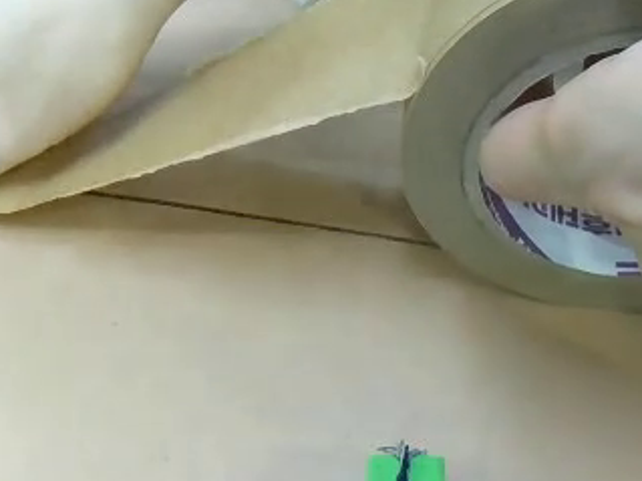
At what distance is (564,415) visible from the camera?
15.9 cm

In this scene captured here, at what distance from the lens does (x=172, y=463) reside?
15.7cm

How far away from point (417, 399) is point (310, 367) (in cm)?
2.6

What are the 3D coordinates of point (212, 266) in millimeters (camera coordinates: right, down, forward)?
(-29, 7, 192)

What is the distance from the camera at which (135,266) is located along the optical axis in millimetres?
193

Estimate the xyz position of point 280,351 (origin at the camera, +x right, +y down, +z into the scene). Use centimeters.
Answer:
(-1.0, 2.7, 17.5)

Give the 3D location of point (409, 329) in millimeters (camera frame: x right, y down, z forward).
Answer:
(22, 22, 176)

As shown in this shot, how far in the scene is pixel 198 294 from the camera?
0.19 m

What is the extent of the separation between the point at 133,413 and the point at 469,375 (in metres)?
0.08

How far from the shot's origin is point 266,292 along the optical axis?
0.607ft

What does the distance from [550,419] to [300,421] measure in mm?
58

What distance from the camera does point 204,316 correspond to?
182mm

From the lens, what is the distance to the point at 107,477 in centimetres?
15.8

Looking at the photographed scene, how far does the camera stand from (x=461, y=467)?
0.15m

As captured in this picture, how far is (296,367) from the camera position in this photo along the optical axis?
0.17 meters
